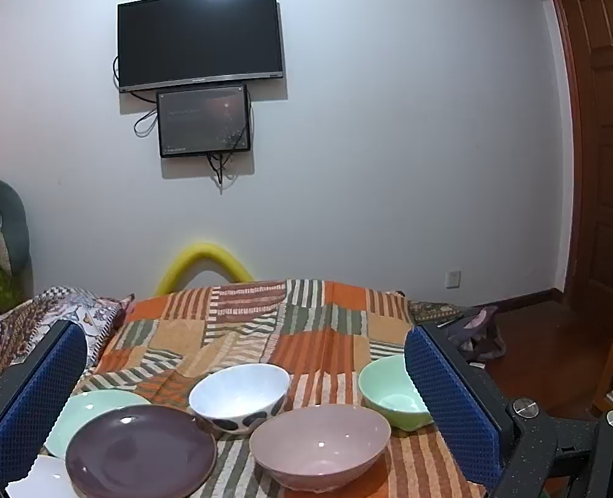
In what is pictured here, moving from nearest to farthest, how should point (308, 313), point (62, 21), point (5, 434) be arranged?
point (5, 434), point (308, 313), point (62, 21)

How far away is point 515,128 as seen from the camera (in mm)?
1821

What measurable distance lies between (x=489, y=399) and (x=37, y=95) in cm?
200.3

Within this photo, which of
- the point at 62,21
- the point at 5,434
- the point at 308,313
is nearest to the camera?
the point at 5,434

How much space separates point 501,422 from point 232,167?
1.65m

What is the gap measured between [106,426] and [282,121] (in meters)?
1.45

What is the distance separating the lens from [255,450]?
376mm

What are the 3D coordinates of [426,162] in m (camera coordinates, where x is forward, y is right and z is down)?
(1.774, 0.597, -0.411)

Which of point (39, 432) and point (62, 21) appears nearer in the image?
point (39, 432)

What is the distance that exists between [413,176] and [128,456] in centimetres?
168.5

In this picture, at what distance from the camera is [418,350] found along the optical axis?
113 millimetres

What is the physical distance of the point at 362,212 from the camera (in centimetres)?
177.6

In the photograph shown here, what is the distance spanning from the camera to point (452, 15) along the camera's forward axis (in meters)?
1.62

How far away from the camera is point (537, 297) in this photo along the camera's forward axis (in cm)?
211.1

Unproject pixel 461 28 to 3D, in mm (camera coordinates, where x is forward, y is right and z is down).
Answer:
(1647, 872, -1120)

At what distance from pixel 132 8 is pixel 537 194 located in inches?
92.30

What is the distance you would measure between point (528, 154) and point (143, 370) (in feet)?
7.03

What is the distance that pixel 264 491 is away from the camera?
359mm

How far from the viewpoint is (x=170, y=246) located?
166.6 centimetres

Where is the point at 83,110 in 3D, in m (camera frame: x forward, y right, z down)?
(1.447, -1.011, -0.636)

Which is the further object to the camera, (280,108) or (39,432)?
(280,108)

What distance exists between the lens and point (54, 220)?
1.53 metres

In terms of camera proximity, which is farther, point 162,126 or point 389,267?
point 389,267
